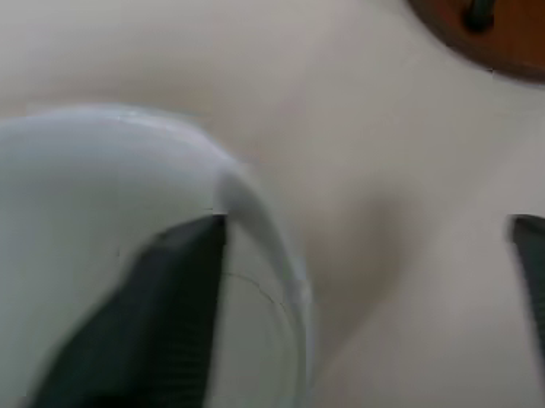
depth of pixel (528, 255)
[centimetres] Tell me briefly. Relative to the camera, pixel (528, 255) sits at a depth of 9.5 centimetres.
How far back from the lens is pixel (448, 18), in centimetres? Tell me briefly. Pixel (448, 18) appears at a camera distance of 16.5 centimetres.
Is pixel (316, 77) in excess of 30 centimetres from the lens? no
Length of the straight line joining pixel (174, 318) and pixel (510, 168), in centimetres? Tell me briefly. The distance separating pixel (174, 318) and pixel (510, 168) is roughly 12.0 centimetres.
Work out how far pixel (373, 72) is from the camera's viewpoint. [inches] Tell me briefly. From the lens, pixel (373, 72) is about 6.8 inches away.
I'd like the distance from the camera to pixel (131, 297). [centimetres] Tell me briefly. Pixel (131, 297) is at a depth of 7.3 centimetres.
